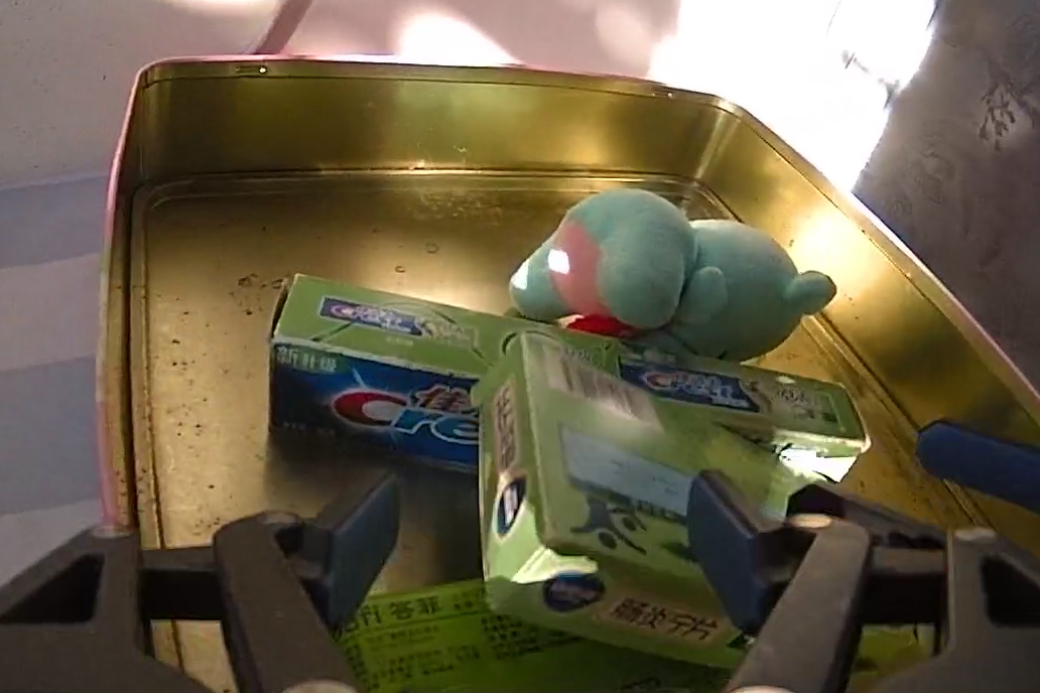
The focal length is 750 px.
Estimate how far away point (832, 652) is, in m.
0.067
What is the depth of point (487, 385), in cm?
21.0
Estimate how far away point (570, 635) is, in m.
0.175
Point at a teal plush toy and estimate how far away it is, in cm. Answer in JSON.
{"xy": [645, 274], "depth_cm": 24.4}
